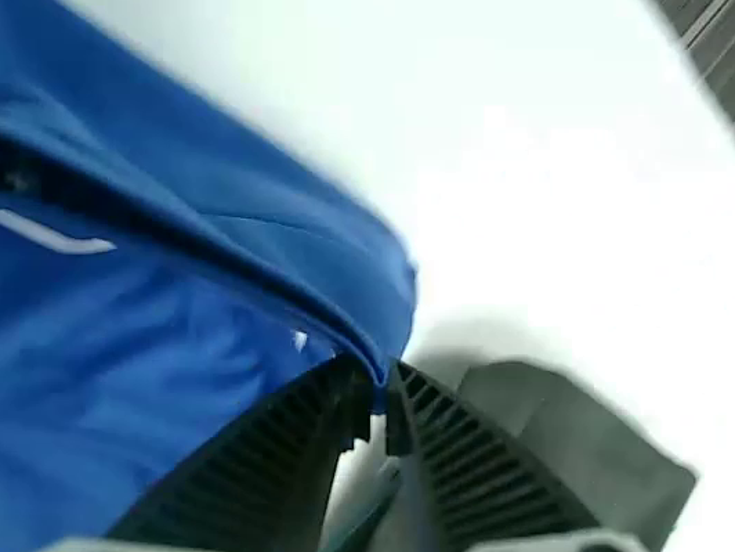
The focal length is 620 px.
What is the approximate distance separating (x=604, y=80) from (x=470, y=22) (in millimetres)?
87

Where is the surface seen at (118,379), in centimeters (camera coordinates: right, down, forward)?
(-9.9, 4.1, 25.5)

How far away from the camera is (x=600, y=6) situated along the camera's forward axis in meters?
0.343

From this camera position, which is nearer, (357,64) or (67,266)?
(67,266)

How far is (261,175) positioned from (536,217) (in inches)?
5.83

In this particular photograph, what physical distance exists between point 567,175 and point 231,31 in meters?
0.185

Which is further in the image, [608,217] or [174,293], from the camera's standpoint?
[608,217]

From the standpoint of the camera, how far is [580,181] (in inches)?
13.32

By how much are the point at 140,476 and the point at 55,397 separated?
4.5 centimetres

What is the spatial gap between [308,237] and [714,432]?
28.7cm

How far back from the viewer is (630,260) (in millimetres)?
351

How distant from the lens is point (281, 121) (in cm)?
28.6

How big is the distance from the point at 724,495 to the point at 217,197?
356mm

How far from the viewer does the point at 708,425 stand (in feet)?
1.225

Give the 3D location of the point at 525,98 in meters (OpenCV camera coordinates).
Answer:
(0.084, -0.094, 0.327)

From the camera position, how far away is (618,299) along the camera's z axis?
0.348 metres

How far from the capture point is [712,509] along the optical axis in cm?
37.7

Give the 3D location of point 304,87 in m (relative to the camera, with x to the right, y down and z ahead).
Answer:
(-0.029, -0.086, 0.289)

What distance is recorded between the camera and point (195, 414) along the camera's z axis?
26.4cm

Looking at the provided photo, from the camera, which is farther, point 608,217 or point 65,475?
point 608,217

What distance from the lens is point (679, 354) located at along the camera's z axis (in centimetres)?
36.5
